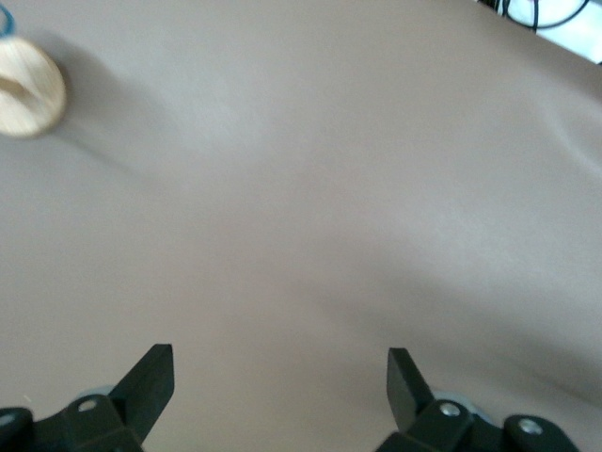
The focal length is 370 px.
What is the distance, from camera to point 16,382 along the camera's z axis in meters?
0.59

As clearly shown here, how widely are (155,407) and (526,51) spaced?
2.056 ft

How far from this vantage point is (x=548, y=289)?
0.57 m

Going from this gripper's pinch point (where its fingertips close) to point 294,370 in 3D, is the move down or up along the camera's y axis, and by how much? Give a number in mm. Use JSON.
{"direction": "down", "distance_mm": 165}

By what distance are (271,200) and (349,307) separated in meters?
0.21

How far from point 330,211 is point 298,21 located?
27.4 centimetres

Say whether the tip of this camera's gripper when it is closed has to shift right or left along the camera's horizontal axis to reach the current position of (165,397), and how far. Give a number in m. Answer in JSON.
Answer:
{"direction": "left", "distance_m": 0.045}

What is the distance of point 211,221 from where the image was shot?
0.55 m

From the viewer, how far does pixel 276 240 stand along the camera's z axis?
0.56 metres

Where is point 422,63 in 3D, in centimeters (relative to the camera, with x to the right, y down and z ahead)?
(17.1, -23.9, 52.1)

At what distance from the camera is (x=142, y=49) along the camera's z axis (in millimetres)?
515

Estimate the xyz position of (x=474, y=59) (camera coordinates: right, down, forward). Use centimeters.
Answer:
(24.6, -24.5, 52.1)

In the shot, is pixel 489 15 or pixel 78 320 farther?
pixel 78 320

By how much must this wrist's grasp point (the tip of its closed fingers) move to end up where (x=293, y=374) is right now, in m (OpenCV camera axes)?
(-0.006, 0.172, 0.426)

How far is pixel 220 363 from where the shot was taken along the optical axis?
0.59m

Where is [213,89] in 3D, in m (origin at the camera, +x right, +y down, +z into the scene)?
(-0.131, -0.202, 0.524)

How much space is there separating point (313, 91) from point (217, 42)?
0.499 feet

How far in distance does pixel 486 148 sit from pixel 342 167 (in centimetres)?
21.6

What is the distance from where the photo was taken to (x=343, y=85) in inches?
20.65

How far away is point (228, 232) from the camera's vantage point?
554 millimetres

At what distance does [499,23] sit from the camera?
1.686 feet

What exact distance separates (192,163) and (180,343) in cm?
28.4

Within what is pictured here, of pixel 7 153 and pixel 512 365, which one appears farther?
pixel 512 365

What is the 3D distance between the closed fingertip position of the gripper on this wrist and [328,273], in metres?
0.40

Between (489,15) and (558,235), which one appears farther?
(558,235)
